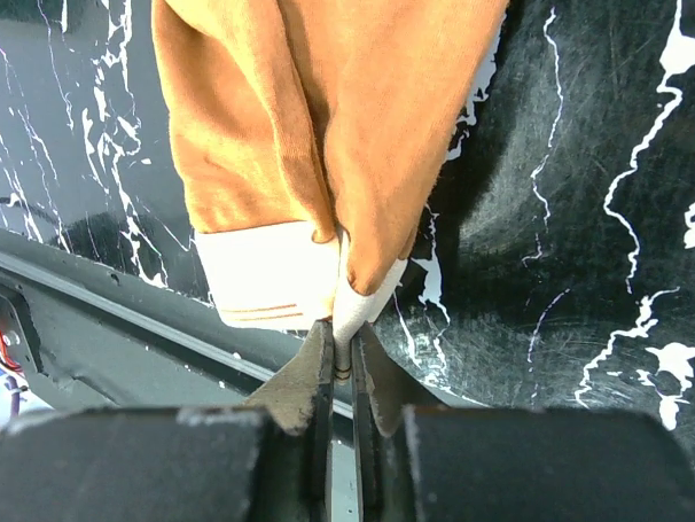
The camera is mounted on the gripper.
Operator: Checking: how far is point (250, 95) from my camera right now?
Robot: Its depth is about 12.4 cm.
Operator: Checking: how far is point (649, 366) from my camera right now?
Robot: Its depth is about 11.2 cm.
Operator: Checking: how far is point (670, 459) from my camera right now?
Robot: Its depth is about 3.1 cm.
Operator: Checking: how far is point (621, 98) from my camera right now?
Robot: Its depth is about 9.7 cm.
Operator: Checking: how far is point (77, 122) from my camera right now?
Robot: Its depth is about 21.9 cm.
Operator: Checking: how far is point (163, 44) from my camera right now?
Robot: Its depth is about 12.5 cm.
